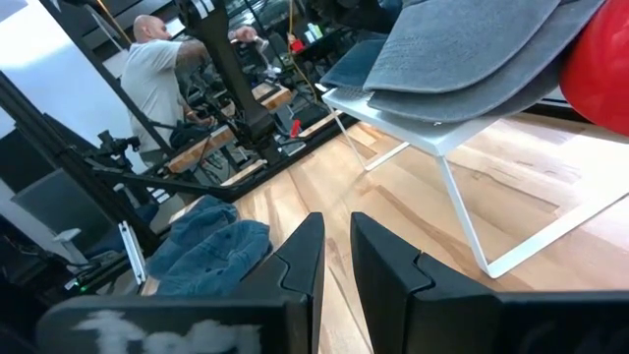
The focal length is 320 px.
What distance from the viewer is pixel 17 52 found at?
9.119 feet

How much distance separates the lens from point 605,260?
0.833 ft

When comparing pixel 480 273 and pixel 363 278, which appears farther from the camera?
pixel 480 273

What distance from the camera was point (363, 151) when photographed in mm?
646

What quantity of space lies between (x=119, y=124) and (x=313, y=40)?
286.9 cm

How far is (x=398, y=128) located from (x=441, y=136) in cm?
5.0

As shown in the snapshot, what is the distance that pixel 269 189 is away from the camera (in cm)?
73.9

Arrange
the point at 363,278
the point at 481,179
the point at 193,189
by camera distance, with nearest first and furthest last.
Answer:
the point at 363,278
the point at 481,179
the point at 193,189

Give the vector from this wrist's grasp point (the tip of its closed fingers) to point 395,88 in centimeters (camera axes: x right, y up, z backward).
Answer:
(4.7, 7.9, -11.4)

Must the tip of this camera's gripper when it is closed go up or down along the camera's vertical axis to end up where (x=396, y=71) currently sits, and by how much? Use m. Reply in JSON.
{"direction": "up", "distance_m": 0.093}

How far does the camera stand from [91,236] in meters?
2.617

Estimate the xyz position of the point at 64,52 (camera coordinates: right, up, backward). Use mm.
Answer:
(-2191, 1082, -2795)

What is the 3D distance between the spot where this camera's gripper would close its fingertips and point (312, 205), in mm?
469

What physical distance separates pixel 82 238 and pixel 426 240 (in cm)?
302.7

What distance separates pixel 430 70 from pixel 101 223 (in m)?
3.077

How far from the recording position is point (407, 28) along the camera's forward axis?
0.782 feet

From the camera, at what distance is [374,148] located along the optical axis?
2.075ft

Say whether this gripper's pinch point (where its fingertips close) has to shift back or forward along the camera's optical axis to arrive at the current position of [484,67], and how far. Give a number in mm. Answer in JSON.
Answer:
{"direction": "forward", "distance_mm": 85}

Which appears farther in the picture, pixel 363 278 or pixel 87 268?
pixel 87 268

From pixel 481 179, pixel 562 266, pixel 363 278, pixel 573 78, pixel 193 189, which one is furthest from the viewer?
pixel 193 189

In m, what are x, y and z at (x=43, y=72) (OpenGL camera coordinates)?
(-2.410, 0.923, -2.839)

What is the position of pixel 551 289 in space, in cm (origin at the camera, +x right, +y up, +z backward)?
(19.3, -9.2, -25.6)

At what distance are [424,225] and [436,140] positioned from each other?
192mm

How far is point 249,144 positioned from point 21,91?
1.525 feet

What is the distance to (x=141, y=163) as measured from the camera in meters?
2.025

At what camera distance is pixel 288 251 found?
0.076 metres

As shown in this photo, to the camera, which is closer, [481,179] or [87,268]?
[481,179]
